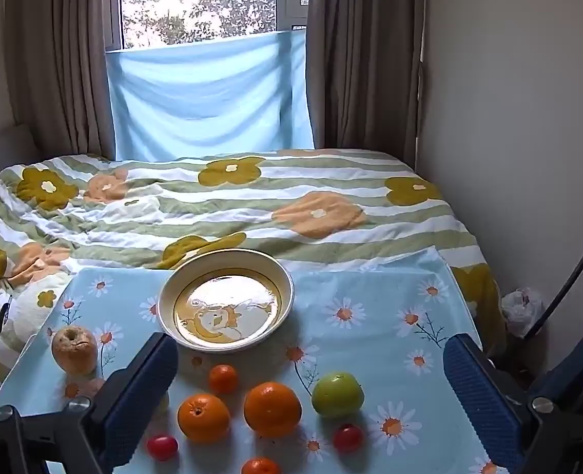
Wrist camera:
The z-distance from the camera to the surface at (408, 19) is 114.3 cm.
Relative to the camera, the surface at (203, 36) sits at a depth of 135.7 cm.
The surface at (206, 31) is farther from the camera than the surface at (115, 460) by 128.6 cm.
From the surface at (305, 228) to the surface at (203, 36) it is 122.4 cm.
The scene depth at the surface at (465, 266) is 71.2 cm.
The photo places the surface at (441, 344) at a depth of 37.7 cm.
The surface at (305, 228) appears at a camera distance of 91.0 cm.
